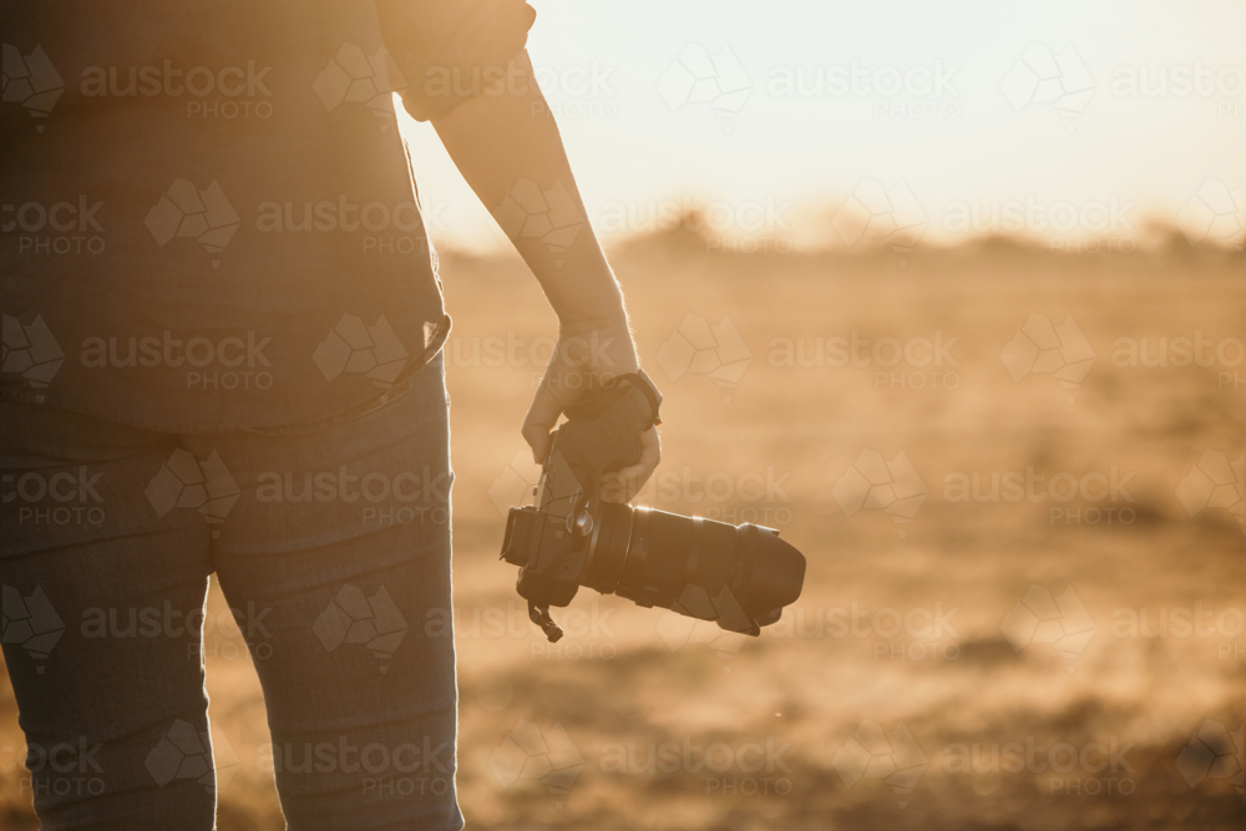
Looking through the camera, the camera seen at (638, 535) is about 4.7ft away.
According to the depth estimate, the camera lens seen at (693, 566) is 4.8ft from the camera.
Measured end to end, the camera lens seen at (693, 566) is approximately 0.6ft.
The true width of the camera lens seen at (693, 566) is 0.3ft.
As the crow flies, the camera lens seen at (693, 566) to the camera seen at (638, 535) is 0.2ft.
